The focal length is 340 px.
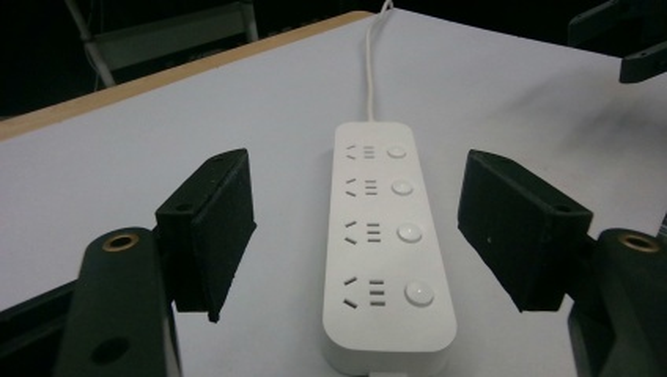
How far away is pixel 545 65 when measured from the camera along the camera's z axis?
47.3 cm

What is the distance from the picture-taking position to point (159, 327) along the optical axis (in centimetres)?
5.2

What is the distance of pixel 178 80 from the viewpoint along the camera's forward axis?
466 mm

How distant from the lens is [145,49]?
1.592 m

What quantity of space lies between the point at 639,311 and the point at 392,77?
0.437 m

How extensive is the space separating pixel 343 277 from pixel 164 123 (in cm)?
30.1

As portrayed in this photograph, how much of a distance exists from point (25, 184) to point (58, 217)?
0.072 m

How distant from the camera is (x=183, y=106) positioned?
41.2 cm

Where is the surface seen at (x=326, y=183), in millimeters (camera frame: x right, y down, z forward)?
(-6, -5, 298)

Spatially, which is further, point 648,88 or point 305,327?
point 648,88

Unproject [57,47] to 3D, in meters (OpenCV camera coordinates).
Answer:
(-1.119, -0.572, 1.372)

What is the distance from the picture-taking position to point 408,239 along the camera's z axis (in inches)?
8.25

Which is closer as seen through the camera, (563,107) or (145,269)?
(145,269)

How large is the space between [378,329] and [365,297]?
0.059ft

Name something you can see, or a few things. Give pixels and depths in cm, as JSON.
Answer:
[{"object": "power strip", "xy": [384, 236], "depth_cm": 21.4}]

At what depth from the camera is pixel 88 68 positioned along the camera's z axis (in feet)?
4.839

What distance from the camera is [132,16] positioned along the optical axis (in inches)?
60.73

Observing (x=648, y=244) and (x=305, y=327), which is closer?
(x=648, y=244)
